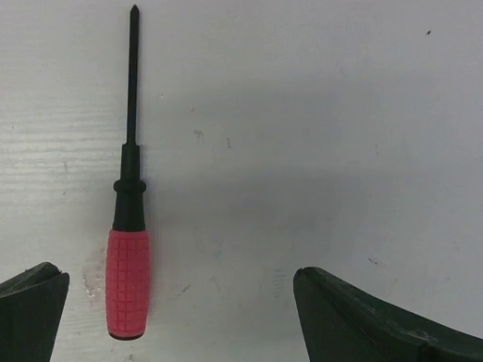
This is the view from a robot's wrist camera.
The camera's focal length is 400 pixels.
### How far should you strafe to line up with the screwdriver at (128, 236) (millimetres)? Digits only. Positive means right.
-25

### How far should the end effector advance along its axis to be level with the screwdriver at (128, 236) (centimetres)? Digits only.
3.7

